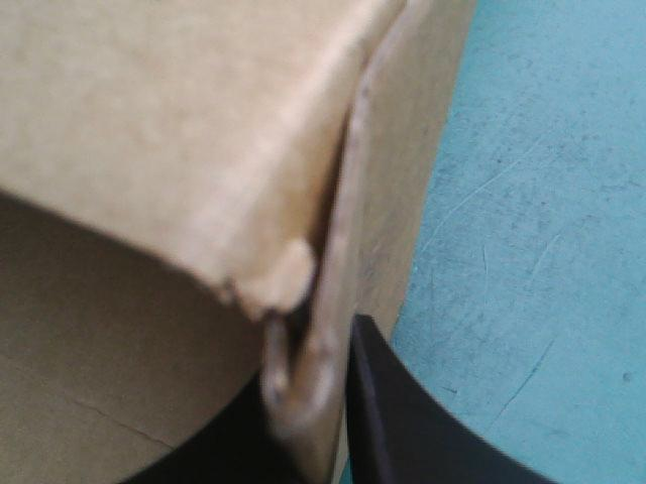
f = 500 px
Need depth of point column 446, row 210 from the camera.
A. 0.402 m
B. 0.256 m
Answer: B
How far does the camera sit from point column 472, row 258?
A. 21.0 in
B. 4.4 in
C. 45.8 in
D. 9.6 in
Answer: D
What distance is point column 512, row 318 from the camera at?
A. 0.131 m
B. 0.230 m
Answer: B
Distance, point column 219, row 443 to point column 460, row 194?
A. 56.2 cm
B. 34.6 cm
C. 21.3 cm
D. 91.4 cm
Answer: C
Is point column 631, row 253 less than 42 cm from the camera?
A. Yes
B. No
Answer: A
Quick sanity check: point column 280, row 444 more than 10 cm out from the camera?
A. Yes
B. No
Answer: B
